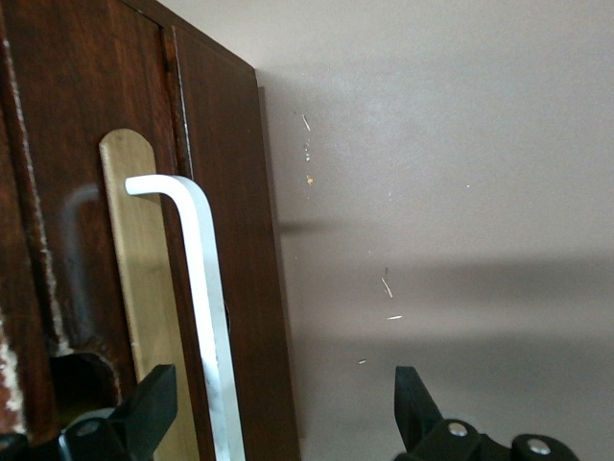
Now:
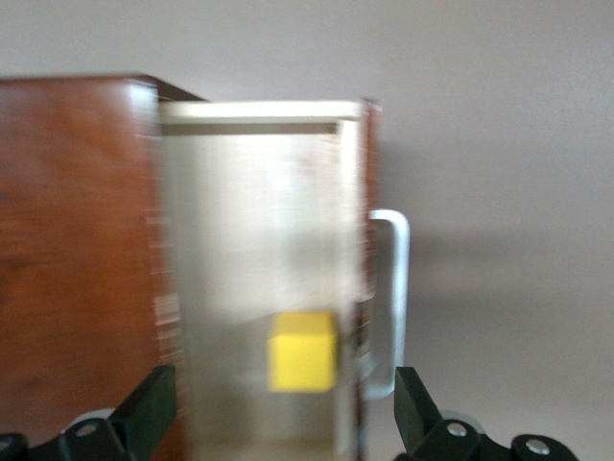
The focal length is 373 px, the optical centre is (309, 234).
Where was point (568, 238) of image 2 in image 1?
out of view
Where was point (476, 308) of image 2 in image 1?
out of view
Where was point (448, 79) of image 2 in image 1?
out of view
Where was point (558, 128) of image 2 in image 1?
out of view
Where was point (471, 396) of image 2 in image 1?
out of view
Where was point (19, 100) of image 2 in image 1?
out of view
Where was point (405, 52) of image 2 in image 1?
out of view
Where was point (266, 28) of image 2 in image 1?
out of view
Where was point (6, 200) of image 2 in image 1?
out of view
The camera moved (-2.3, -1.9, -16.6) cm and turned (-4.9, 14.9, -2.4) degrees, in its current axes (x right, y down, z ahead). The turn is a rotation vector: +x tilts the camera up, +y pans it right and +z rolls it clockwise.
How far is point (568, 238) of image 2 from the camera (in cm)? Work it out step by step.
Match in image 1: out of view, so can't triangulate
Depth ≈ 43.9 cm
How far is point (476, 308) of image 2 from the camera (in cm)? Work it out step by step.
Match in image 1: out of view, so can't triangulate
Depth ≈ 46.4 cm
